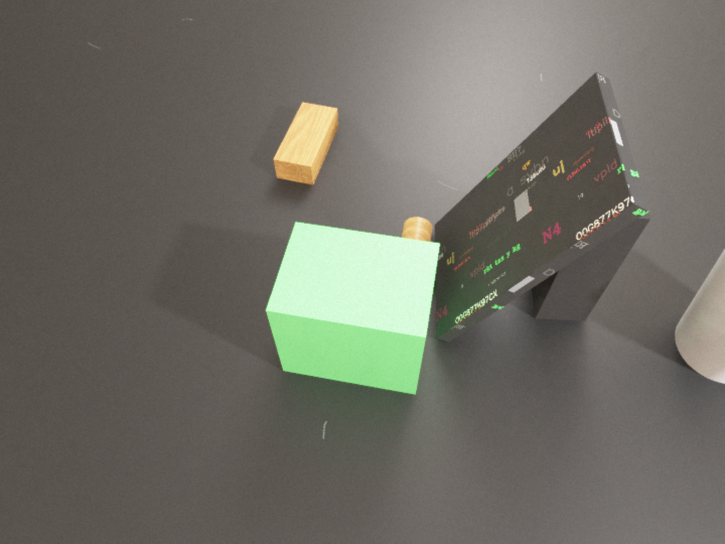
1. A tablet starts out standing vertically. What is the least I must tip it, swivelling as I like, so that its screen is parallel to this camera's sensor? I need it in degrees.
56
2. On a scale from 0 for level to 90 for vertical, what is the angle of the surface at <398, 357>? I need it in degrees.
90
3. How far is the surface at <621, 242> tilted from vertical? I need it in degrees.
0
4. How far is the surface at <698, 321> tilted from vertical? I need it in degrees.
6
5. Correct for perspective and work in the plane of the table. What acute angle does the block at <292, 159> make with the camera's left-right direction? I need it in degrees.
75
